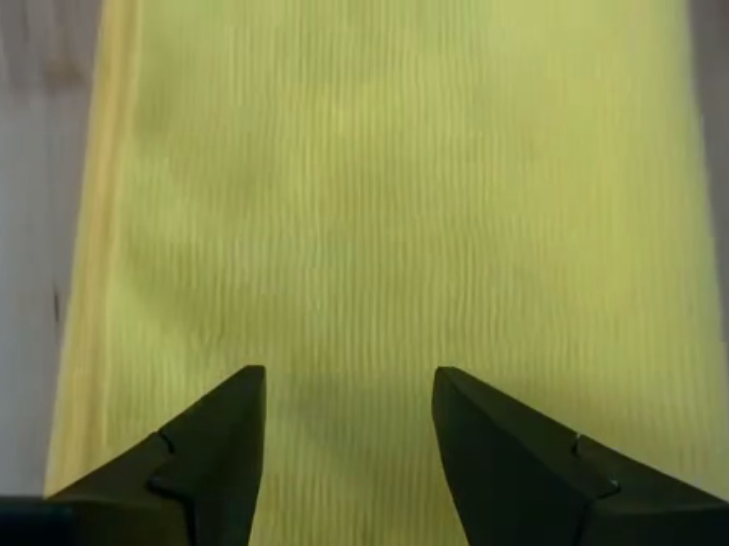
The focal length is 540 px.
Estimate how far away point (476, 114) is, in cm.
12.9
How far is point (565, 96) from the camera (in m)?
0.13
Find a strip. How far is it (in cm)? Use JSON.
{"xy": [405, 214], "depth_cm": 12.5}
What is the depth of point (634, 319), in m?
0.12
